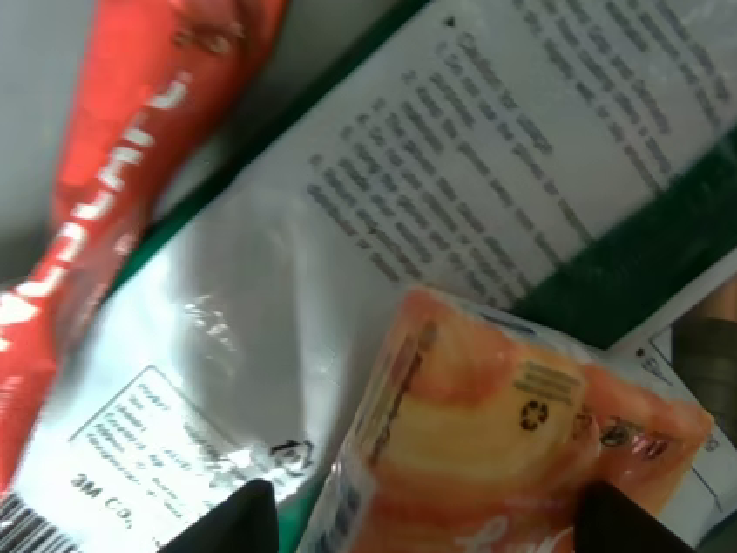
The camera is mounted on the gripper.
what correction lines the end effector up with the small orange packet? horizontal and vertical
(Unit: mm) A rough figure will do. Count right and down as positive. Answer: 8, -30
